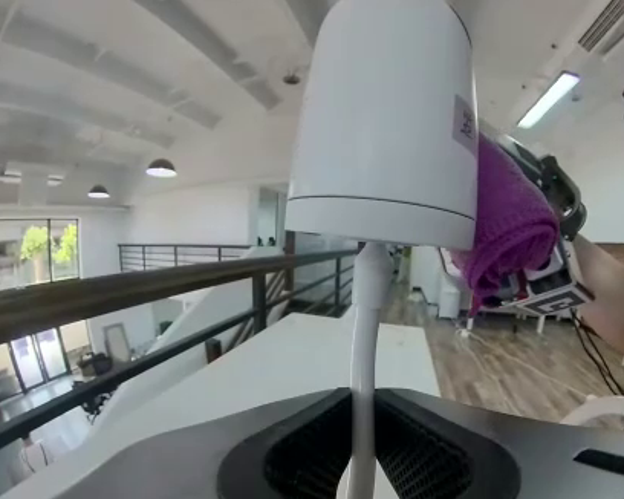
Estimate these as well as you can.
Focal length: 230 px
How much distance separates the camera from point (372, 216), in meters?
0.073 meters
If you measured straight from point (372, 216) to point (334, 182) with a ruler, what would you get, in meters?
0.018 meters
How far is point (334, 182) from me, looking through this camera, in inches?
3.1 inches
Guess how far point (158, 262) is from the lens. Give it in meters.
6.245 meters
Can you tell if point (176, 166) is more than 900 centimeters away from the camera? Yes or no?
No
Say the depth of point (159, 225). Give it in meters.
6.092 meters
